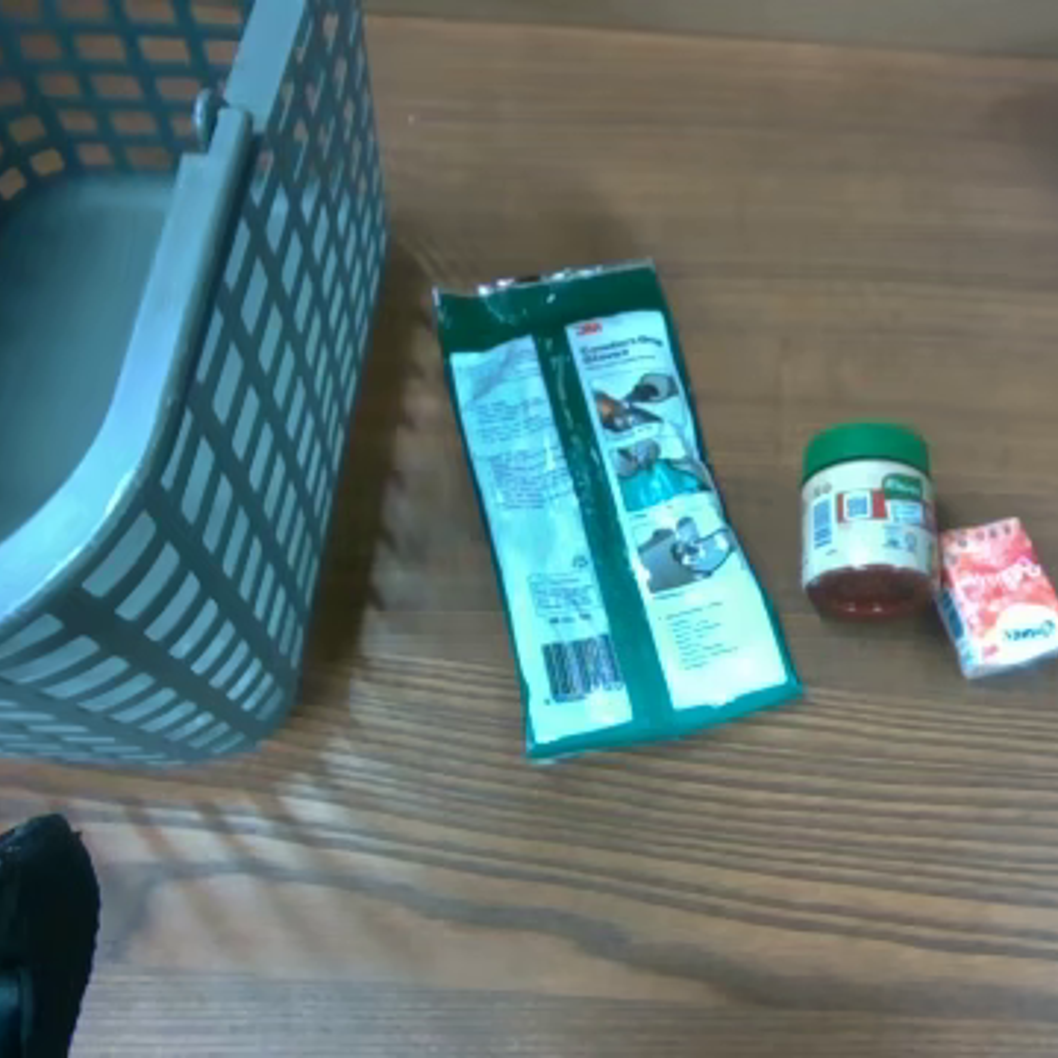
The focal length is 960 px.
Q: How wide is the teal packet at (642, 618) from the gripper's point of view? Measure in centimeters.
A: The teal packet at (642, 618) is roughly 12.2 centimeters across.
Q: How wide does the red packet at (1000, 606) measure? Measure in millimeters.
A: The estimated width of the red packet at (1000, 606) is 58 millimeters.
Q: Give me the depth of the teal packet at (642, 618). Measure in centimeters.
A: The teal packet at (642, 618) lies at roughly 48.3 centimeters from the camera.
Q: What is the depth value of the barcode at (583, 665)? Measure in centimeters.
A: The barcode at (583, 665) sits 47.1 centimeters from the camera.
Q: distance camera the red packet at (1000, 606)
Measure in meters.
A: From the viewpoint of this photo, the red packet at (1000, 606) is 0.478 meters away.
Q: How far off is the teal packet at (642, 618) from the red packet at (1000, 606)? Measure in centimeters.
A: The estimated distance from the teal packet at (642, 618) to the red packet at (1000, 606) is 18.0 centimeters.
